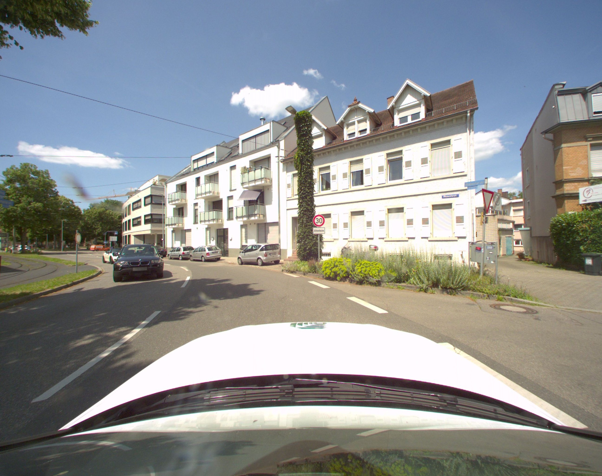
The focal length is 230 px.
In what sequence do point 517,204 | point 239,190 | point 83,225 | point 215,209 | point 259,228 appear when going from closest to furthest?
1. point 259,228
2. point 239,190
3. point 215,209
4. point 517,204
5. point 83,225

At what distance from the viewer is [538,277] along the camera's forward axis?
29.7 ft

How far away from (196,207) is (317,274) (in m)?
23.4

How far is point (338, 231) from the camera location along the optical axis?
1654 centimetres

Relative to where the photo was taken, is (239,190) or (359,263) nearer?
(359,263)

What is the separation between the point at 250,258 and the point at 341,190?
829 centimetres

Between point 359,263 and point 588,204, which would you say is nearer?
point 359,263

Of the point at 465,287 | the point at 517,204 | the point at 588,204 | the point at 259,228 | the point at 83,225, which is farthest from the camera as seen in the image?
the point at 83,225

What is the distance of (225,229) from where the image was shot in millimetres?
26634

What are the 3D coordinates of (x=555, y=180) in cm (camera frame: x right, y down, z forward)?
(1493, -331, 1342)

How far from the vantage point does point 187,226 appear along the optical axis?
94.2ft

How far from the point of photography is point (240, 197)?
22.8 meters

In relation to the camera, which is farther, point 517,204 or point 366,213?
point 517,204

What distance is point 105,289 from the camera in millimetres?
8147

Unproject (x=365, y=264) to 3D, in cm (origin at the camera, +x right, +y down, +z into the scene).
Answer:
(221, 103, 831)

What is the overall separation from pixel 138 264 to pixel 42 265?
2078cm

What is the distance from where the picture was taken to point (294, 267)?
37.9 ft

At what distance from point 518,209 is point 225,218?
167 feet

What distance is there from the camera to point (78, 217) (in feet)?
246

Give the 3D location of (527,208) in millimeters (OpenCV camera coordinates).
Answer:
(21158, -2642, 21441)

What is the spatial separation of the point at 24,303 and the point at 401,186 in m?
16.8

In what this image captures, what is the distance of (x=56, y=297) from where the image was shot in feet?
23.0

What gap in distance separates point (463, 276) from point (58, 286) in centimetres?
1397
